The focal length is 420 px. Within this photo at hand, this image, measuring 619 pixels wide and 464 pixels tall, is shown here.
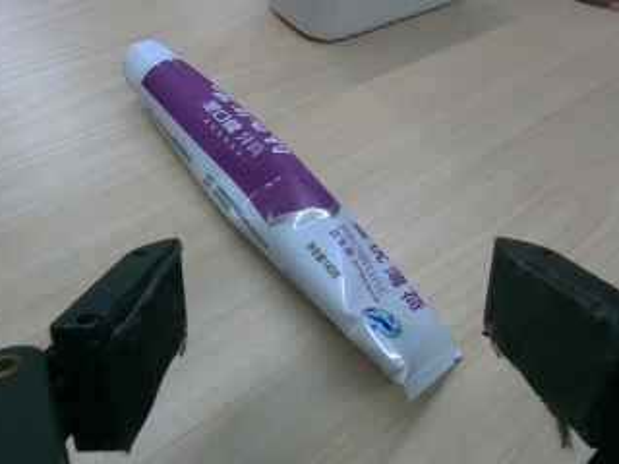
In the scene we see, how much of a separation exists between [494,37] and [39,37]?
0.950 ft

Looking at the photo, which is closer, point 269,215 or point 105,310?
point 105,310

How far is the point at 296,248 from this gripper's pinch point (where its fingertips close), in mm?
33

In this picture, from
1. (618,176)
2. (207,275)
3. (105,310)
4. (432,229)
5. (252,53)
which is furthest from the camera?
(252,53)

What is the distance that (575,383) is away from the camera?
7.2cm

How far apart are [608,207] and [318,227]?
0.151 metres

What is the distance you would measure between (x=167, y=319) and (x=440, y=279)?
115mm

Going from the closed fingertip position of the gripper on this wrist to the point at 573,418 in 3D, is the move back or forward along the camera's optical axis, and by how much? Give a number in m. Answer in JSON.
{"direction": "back", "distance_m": 0.041}

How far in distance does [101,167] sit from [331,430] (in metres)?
0.148

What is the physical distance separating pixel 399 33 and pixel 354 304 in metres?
0.218

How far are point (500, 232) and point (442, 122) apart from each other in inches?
2.90

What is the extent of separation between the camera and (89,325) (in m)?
0.063

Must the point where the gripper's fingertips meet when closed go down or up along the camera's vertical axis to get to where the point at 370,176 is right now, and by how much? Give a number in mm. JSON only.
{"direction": "up", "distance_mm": 34}

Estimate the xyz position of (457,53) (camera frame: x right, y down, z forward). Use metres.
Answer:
(0.095, -0.116, 0.271)

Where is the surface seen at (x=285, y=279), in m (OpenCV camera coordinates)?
(-0.009, 0.018, 0.163)

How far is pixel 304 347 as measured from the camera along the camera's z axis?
0.147 metres

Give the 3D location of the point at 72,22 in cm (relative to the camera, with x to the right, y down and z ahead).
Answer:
(-14.7, -13.0, 25.7)

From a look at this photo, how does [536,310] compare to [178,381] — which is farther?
[178,381]

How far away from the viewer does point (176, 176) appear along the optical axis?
189 millimetres

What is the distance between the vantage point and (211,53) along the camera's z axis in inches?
9.78

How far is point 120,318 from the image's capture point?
69 millimetres

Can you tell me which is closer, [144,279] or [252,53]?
[144,279]

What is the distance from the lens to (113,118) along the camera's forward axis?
0.681ft

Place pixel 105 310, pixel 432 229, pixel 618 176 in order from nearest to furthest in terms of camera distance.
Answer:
pixel 105 310 → pixel 432 229 → pixel 618 176

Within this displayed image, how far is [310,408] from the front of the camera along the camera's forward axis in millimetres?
135

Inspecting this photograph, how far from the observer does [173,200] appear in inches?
7.11

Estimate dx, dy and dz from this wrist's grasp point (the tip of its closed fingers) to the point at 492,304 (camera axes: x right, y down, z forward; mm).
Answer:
(34, 9, -16)
